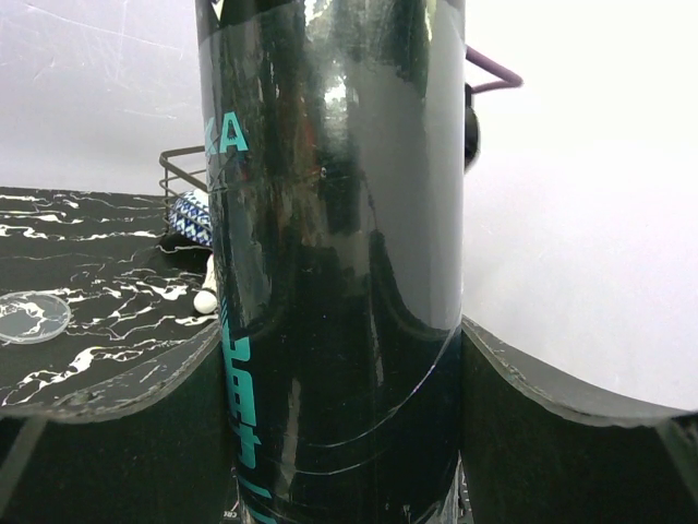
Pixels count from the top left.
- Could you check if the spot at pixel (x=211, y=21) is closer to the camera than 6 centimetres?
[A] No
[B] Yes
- A
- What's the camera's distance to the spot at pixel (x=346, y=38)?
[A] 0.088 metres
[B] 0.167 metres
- A
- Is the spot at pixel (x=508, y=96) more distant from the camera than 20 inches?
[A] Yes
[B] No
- A
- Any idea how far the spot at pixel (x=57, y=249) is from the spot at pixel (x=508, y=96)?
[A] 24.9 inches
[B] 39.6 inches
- A
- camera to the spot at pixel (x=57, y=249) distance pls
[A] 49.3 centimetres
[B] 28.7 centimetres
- A
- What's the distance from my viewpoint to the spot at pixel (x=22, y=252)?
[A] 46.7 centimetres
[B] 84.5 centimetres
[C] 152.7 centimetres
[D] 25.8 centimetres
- A
